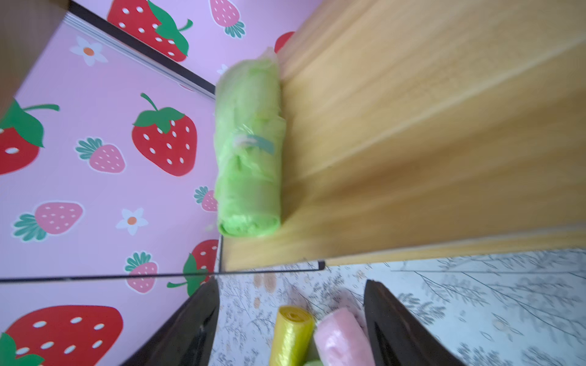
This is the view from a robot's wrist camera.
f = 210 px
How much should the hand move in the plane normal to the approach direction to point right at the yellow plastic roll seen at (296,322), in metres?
right by 0.009, down by 0.211

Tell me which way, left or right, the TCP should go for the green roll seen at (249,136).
left

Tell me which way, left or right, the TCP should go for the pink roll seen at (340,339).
right

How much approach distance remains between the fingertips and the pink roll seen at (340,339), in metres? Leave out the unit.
0.070

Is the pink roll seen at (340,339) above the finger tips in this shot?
no

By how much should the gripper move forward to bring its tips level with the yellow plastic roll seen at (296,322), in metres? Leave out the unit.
0.114

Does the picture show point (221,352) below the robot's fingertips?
yes

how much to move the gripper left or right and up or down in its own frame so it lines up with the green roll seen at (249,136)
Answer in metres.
left by 0.027, up by 0.051

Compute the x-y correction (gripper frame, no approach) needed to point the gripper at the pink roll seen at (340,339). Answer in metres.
right by 0.058, down by 0.168

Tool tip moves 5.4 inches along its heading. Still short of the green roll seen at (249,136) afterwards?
no

